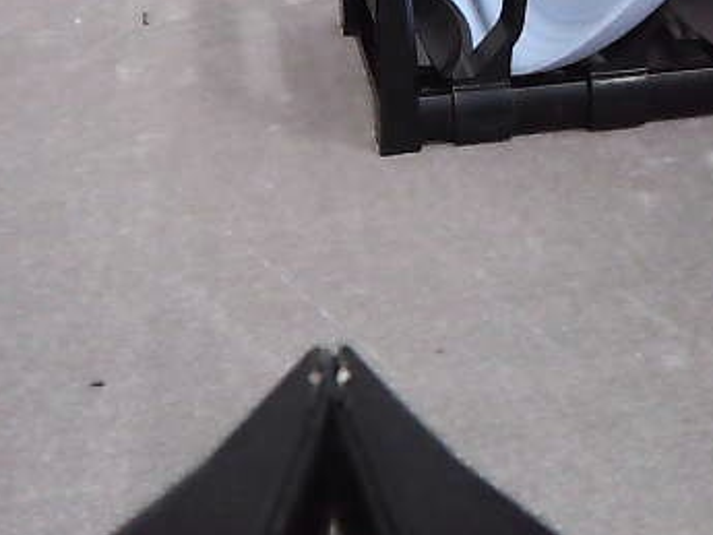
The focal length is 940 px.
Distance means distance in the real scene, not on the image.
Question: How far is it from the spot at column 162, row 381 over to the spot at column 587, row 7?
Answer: Straight line: 21.6 centimetres.

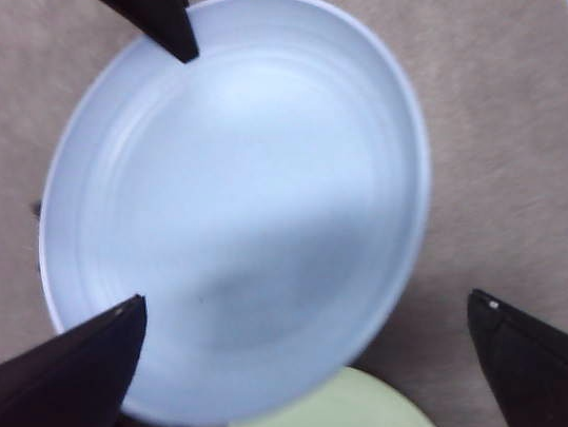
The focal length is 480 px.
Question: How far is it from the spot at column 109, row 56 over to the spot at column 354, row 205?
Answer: Straight line: 49.7 centimetres.

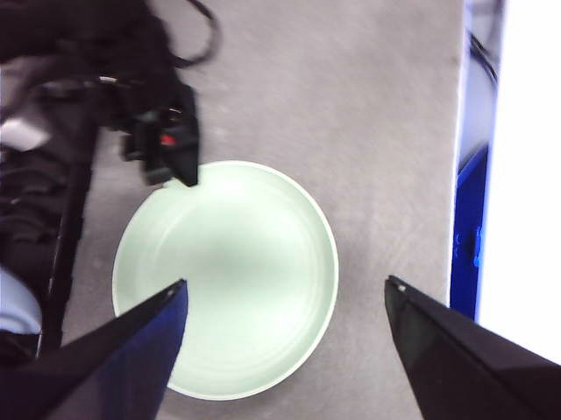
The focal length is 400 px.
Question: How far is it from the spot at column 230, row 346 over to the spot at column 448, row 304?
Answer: Straight line: 18.2 centimetres.

